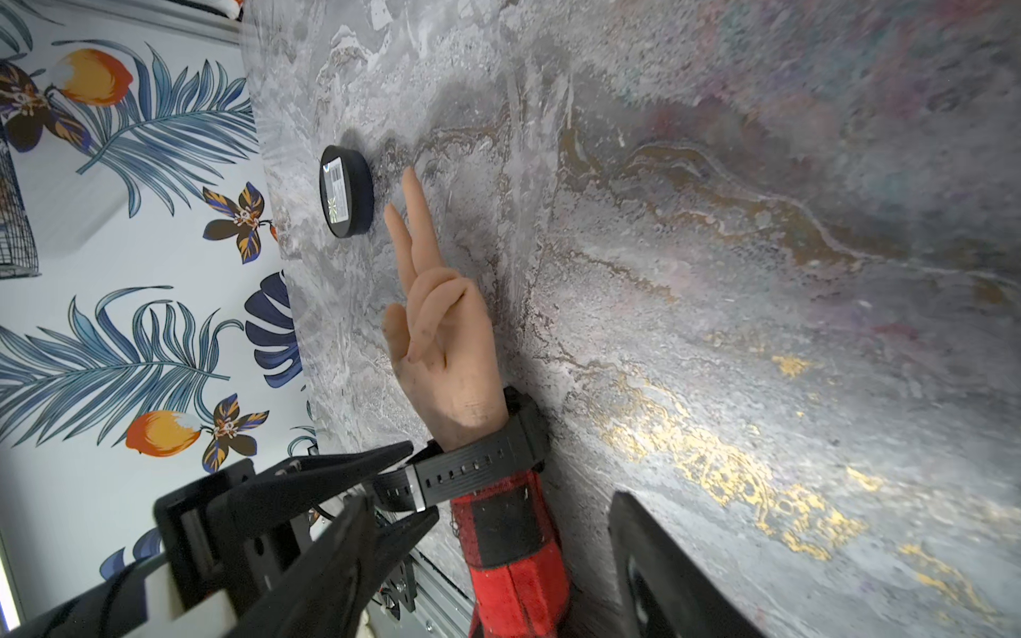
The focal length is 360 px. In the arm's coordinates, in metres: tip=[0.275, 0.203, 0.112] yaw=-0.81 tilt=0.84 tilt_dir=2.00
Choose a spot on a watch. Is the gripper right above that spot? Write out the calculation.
Watch: at (437, 475)
Spot straight below the gripper: (662, 394)
Offset right in the image ~ -0.085 m
Offset up in the image ~ -0.050 m
Image right, in the arm's axes = (cos(yaw), sin(yaw)) = (cos(-0.81), sin(-0.81)) = (0.689, -0.724)
Image up, in the arm's axes = (-sin(yaw), cos(yaw)) = (0.724, 0.689)
Move = offset right * image right + offset up * image up = -0.085 * (0.689, -0.724) + (-0.050) * (0.724, 0.689) = (-0.095, 0.027) m
Goal = tip + move = (0.275, 0.203) + (-0.095, 0.027) = (0.180, 0.230) m
Distance to move = sqrt((-0.095)**2 + 0.027**2) = 0.099 m
Lined up (within 0.02 m)? 0.099 >= 0.02, so no
